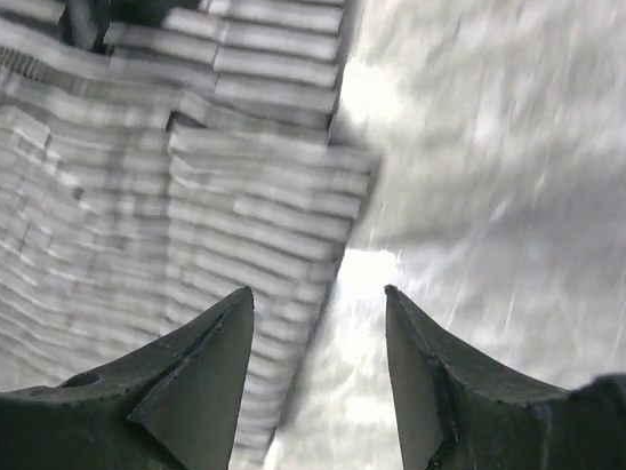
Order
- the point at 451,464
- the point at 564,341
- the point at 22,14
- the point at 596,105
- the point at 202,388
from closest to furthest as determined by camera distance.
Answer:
the point at 451,464 → the point at 202,388 → the point at 596,105 → the point at 564,341 → the point at 22,14

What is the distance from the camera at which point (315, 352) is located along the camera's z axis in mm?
213

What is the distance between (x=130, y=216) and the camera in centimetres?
20.6

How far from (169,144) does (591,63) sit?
6.29 inches

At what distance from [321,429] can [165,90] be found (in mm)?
176

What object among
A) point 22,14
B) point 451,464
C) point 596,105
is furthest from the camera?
point 22,14

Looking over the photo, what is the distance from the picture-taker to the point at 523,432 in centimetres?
4.5

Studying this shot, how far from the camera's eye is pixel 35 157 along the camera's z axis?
0.206 meters

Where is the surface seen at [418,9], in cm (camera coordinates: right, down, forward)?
(3.7, -7.9, 15.8)

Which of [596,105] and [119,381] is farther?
[596,105]

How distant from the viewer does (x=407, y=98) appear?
167 millimetres

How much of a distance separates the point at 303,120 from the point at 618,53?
112 millimetres

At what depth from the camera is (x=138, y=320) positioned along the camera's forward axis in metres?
0.231

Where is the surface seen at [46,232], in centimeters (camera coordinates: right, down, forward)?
(-12.9, -0.1, 22.2)

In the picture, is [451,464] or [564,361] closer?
[451,464]

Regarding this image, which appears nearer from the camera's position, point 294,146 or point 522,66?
point 522,66

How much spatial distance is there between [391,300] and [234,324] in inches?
1.81

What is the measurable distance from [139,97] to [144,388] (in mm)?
152

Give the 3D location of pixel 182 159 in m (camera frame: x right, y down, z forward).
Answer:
(-0.055, -0.031, 0.191)

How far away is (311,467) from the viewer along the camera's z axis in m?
0.236

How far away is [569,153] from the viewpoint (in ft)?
0.507

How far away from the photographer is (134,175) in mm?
199

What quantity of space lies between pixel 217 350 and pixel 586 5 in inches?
6.07
